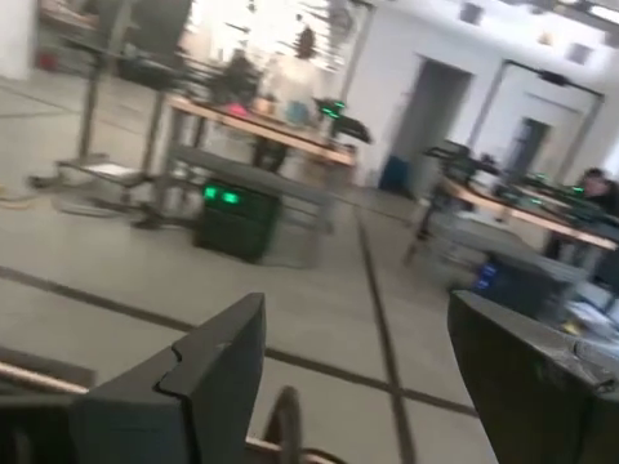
<question>For the spot at (x=334, y=298) and the spot at (x=592, y=31), whose distance to the camera is larger?</question>
<answer>The spot at (x=592, y=31).</answer>
<question>Determine whether the spot at (x=12, y=181) is positioned farther from the camera than the spot at (x=466, y=297).</question>
<answer>Yes.</answer>
<question>Which would the camera see as farther away: the spot at (x=401, y=38) or the spot at (x=546, y=112)?</question>
<answer>The spot at (x=401, y=38).</answer>
<question>Give the depth of the spot at (x=87, y=268) relative to the camera. Give it in meters.</question>
<answer>2.10 metres.</answer>
